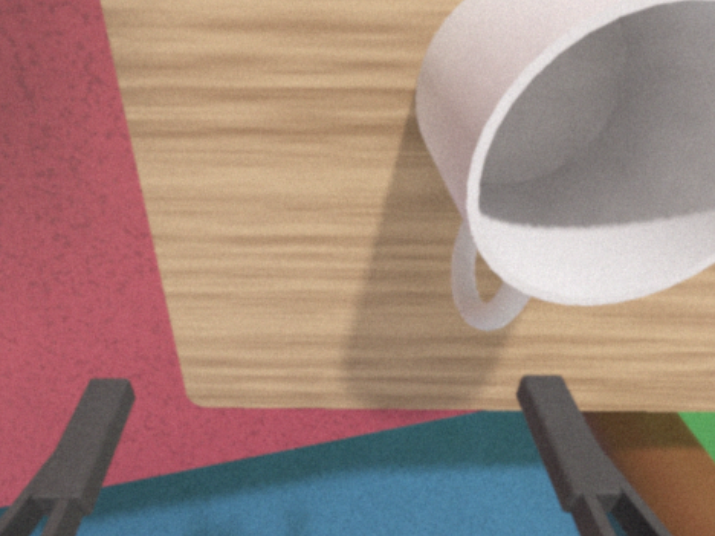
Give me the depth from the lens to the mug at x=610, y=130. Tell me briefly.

About 21.1 cm from the camera.

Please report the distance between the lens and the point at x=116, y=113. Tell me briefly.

Approximately 20.5 cm.

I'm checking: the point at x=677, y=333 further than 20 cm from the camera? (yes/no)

Yes

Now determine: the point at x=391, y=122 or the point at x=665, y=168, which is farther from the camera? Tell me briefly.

The point at x=391, y=122 is more distant.

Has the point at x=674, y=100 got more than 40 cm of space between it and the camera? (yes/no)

No

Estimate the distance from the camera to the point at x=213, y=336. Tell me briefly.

I'd say 27.3 cm.

